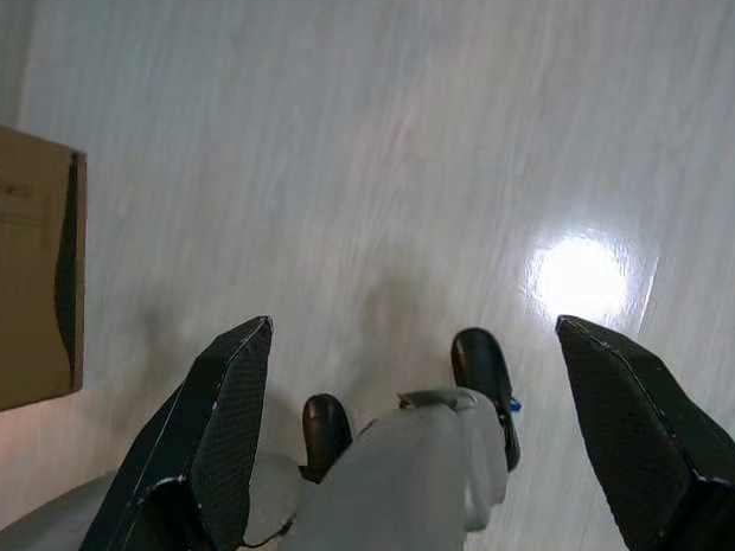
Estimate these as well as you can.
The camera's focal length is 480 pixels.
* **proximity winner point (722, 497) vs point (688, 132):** point (722, 497)
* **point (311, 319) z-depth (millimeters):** 727
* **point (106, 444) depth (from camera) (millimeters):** 832
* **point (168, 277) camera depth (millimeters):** 797
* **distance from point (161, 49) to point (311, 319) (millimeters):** 535
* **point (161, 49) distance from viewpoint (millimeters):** 819
